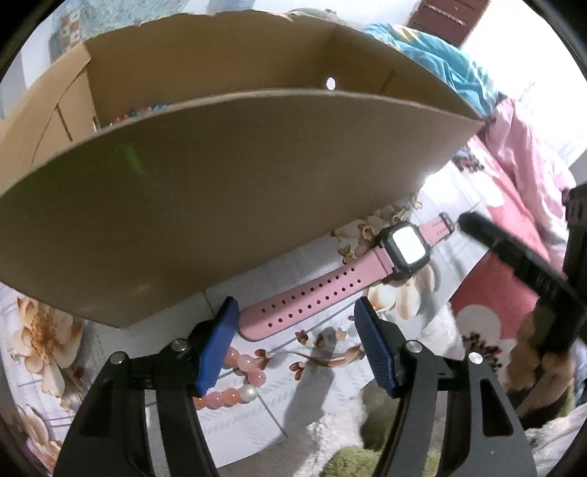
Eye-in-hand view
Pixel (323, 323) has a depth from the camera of 134 mm.
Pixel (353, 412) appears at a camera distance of 148 mm.
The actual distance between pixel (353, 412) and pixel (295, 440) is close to 63 mm.
